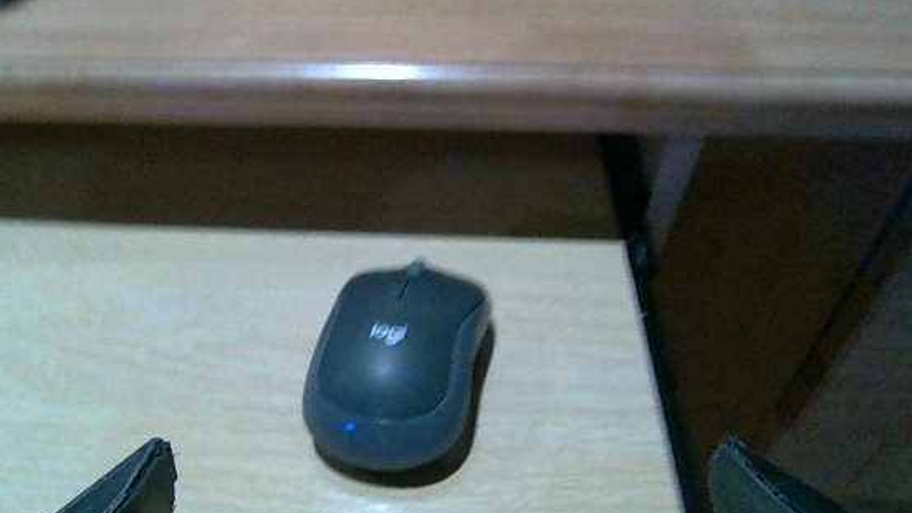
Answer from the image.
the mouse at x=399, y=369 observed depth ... 22.1 cm
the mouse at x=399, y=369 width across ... 5.9 cm
